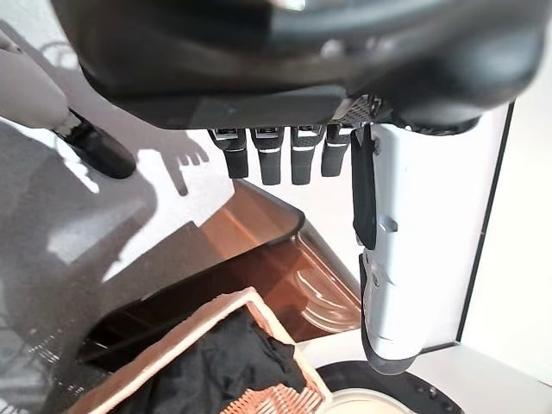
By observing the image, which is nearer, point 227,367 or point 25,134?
point 227,367

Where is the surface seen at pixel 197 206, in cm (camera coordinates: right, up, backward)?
(-18.5, -0.8, -60.6)

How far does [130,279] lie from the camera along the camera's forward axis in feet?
1.84

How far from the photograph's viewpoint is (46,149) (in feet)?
1.51

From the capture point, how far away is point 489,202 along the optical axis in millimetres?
1310

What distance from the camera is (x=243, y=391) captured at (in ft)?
1.04

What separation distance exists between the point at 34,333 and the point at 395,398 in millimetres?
651

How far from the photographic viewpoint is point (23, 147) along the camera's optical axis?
0.45m

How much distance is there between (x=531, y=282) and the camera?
1171mm

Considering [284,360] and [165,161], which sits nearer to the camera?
[284,360]

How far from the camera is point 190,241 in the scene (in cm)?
61.1

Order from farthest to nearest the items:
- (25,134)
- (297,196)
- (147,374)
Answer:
(297,196) > (25,134) > (147,374)

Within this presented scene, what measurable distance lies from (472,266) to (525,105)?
2.464 feet

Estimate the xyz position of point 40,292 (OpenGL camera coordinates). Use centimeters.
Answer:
(-42.3, -15.7, -48.9)

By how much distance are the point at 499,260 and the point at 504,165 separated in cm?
42.8

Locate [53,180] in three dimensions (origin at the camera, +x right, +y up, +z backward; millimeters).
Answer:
(-389, 38, -473)

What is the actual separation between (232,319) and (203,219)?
14.79 inches

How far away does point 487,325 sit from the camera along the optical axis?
4.212 feet

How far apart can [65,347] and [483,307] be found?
1.55 m

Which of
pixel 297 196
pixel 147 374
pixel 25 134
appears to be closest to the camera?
pixel 147 374

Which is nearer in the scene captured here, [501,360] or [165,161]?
[165,161]

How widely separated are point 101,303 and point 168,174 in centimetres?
27.9

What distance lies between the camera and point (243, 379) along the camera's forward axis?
0.983ft
